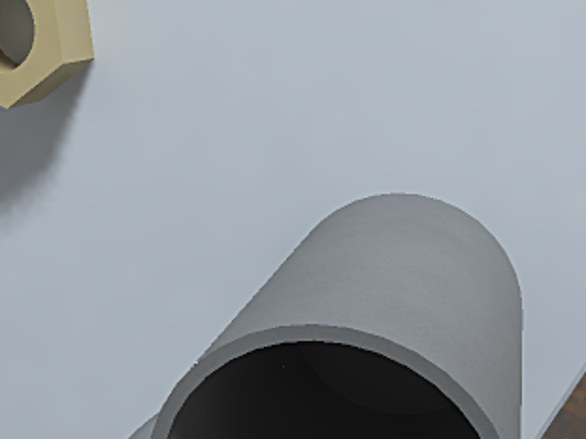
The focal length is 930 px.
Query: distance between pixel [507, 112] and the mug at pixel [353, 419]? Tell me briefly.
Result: They're about 4 inches apart.
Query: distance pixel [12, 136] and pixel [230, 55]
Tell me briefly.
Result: Just about 3 inches.
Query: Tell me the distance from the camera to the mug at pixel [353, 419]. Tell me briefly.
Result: About 11 inches from the camera.
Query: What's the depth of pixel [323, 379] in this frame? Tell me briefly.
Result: Depth: 11 inches.
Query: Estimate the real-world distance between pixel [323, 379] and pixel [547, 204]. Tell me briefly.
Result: That's roughly 3 inches.
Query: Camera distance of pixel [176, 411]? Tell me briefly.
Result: Estimated at 7 inches.
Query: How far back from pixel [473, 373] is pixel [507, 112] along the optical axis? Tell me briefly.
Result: The gap is 3 inches.
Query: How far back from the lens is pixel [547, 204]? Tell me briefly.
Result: 10 inches from the camera.
